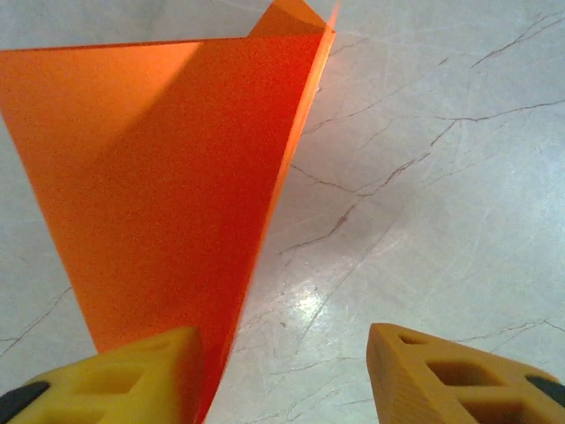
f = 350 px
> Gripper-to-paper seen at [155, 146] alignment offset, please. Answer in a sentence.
It needs 32 mm to the left and 49 mm up.
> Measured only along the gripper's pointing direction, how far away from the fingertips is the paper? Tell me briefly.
17 mm in the pointing direction.
